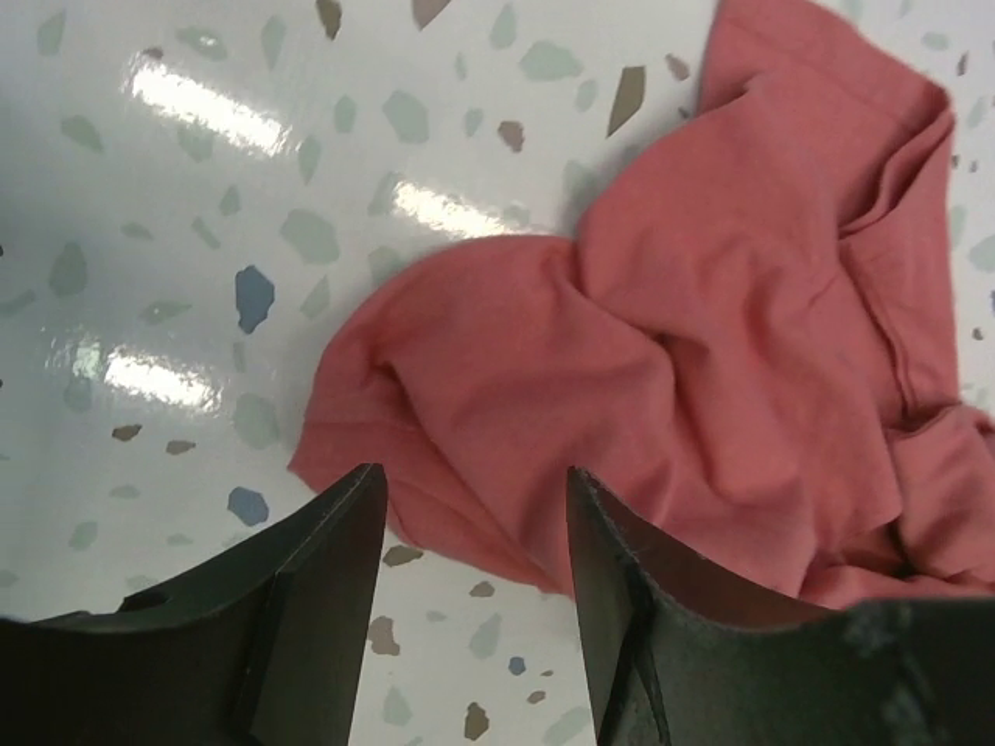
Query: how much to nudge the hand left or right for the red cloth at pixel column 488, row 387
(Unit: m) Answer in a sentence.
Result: Laterally, the red cloth at pixel column 488, row 387 lies away from the gripper tips by 0.002 m to the right.
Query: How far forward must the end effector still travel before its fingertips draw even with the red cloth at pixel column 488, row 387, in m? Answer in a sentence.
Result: Measured along the approach axis, the fingertips are short of the red cloth at pixel column 488, row 387 by 0.054 m.
